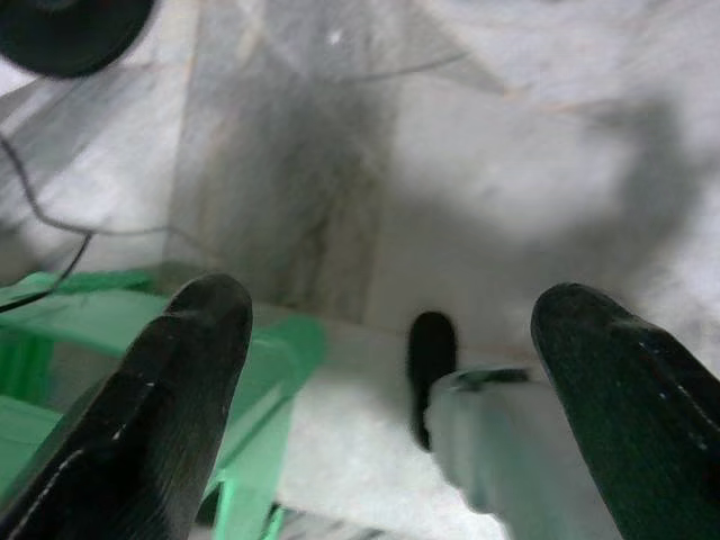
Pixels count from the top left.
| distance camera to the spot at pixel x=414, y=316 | 66.2 cm |
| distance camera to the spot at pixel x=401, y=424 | 66.5 cm |
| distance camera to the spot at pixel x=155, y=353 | 6.8 cm |
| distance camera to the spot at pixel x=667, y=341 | 7.0 cm |
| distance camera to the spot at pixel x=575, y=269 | 65.5 cm |
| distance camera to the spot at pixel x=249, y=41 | 68.4 cm |
